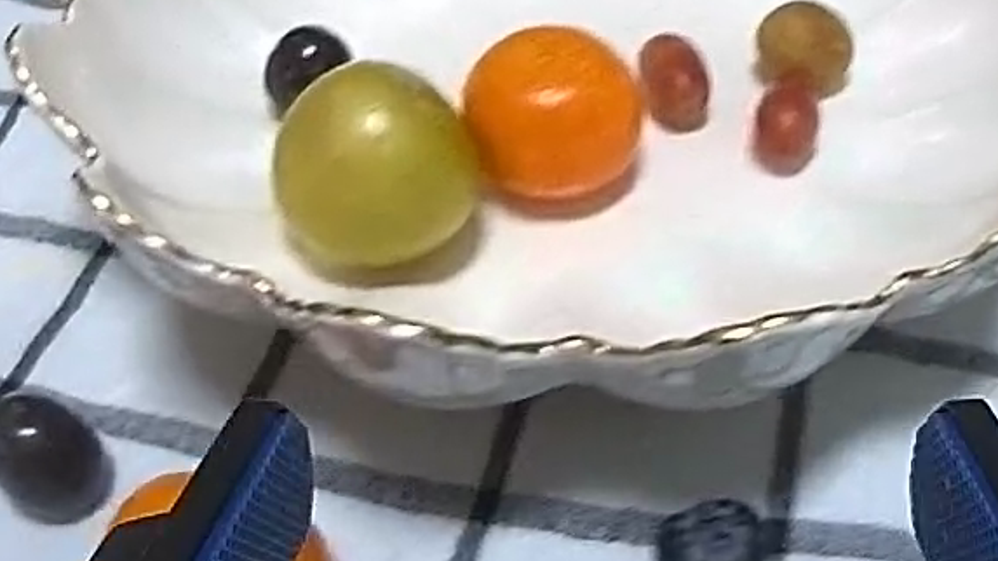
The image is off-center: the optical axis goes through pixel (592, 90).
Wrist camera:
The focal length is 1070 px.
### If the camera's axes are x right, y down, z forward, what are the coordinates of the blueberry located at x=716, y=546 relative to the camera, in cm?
(2.0, 8.0, 19.2)

